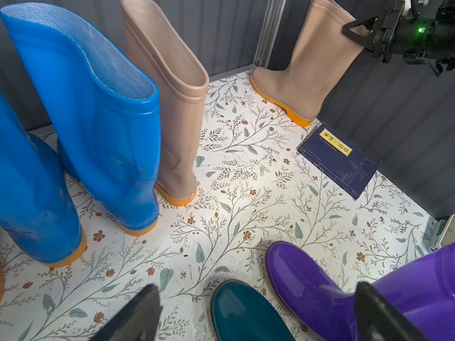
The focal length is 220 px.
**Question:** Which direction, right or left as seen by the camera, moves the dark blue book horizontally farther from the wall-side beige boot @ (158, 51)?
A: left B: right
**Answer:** B

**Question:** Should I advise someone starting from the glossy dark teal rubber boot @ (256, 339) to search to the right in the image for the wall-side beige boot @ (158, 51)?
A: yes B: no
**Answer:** B

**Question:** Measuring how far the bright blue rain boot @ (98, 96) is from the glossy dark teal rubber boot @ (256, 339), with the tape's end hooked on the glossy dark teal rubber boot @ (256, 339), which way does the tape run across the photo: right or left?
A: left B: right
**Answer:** A

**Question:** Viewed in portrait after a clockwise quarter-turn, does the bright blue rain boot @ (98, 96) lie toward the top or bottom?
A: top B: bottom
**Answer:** A

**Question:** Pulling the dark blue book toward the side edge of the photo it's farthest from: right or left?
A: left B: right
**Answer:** A

